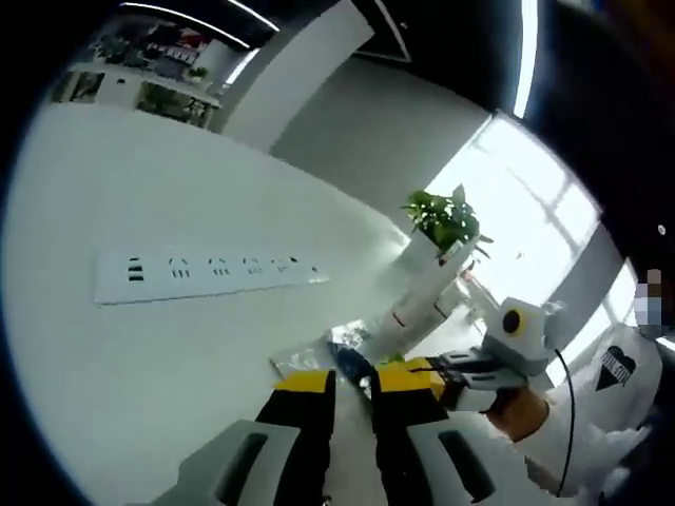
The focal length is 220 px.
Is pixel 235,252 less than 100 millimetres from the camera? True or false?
false
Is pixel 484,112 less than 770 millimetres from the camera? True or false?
false
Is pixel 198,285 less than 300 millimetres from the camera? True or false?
true
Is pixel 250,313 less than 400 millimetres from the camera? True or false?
true
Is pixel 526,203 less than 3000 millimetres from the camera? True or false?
true
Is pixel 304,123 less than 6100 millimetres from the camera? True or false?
true
